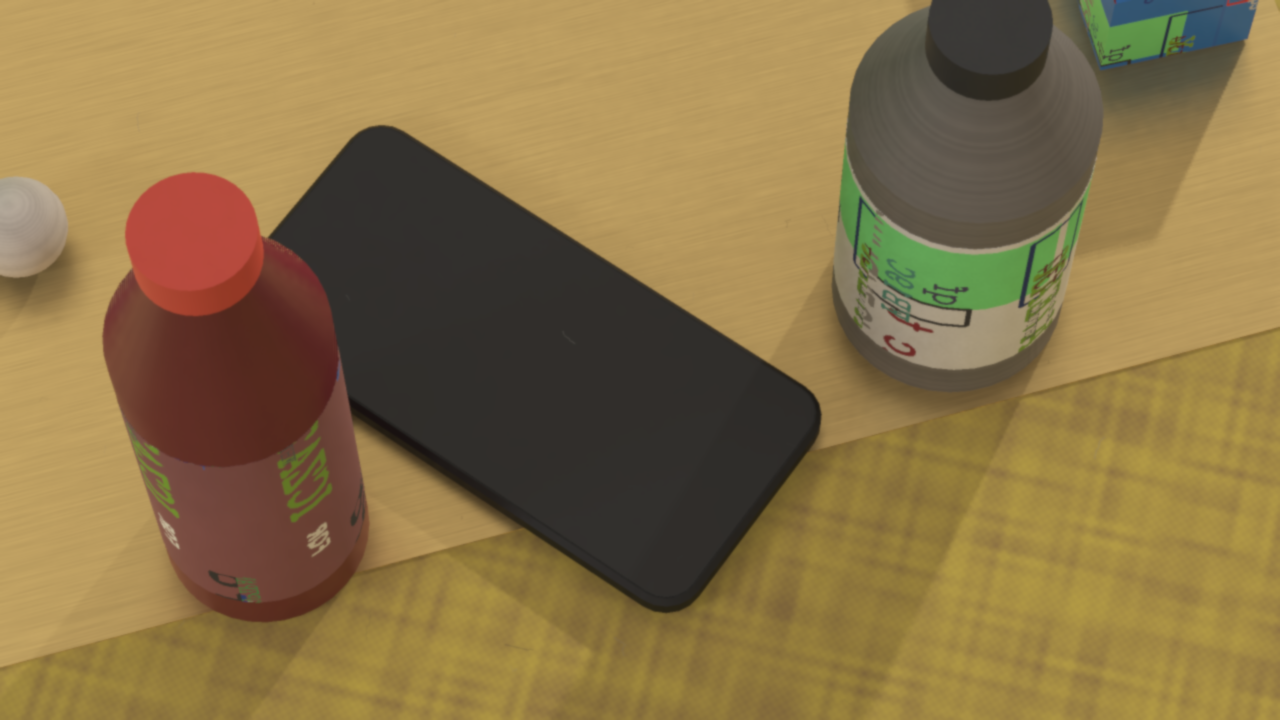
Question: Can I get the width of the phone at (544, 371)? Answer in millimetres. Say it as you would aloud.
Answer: Seventy-seven millimetres

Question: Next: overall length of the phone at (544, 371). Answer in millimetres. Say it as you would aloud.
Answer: One hundred fifty-eight millimetres

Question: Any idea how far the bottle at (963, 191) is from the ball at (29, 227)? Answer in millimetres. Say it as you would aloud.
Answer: Two hundred sixty-two millimetres

